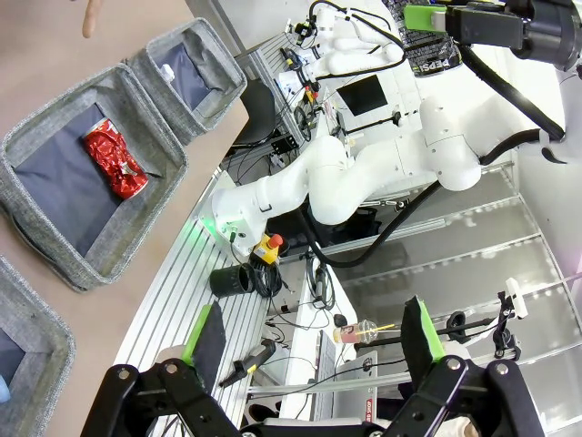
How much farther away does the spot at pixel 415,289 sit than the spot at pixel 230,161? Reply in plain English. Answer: The depth offset of the spot at pixel 415,289 relative to the spot at pixel 230,161 is 0.68 metres.
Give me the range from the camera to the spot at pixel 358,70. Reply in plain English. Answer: The camera's distance to the spot at pixel 358,70 comes out to 1.73 metres.
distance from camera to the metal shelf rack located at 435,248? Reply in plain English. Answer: The camera sees the metal shelf rack located at 435,248 at a depth of 3.09 metres.
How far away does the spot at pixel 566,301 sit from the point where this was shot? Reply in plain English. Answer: The z-distance from the camera to the spot at pixel 566,301 is 1.98 metres.
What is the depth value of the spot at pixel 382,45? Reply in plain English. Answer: The camera sees the spot at pixel 382,45 at a depth of 1.54 metres.
